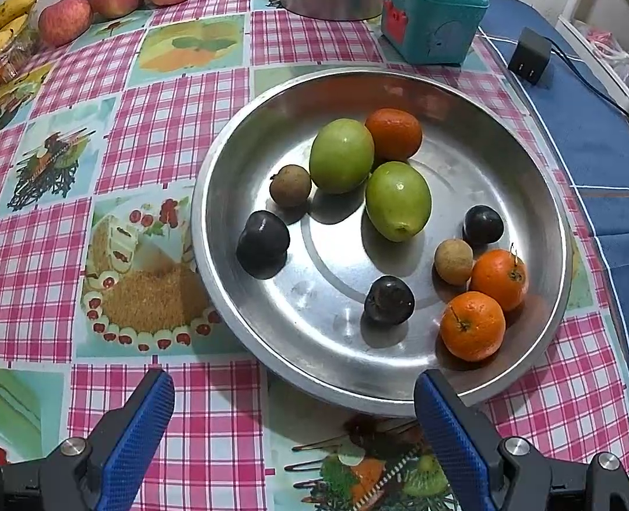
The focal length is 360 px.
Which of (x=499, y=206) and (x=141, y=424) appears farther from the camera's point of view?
(x=499, y=206)

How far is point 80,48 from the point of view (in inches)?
12.90

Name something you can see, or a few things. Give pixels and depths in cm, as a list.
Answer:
- steel dish (235, 251): 20.2 cm

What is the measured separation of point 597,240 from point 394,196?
0.644 feet

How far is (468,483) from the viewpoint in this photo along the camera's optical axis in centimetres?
6.5

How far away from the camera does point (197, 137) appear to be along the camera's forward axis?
0.838ft

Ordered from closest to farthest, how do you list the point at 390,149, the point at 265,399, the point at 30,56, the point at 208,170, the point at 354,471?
the point at 354,471 → the point at 265,399 → the point at 208,170 → the point at 390,149 → the point at 30,56

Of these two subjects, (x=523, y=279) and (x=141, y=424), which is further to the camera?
(x=523, y=279)

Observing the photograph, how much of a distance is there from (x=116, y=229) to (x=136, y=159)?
6.2 centimetres

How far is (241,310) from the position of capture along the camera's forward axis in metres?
0.170

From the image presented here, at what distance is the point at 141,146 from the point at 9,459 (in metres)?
0.257

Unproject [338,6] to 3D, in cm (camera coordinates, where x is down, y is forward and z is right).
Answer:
(-27.0, 32.0, 3.0)

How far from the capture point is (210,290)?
0.171 meters

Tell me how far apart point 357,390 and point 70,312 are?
0.619 ft

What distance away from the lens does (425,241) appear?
0.223m

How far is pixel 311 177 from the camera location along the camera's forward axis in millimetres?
215

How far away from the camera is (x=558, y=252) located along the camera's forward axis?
190 millimetres

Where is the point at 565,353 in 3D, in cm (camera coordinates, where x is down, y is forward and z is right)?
(6.2, 19.0, 16.9)
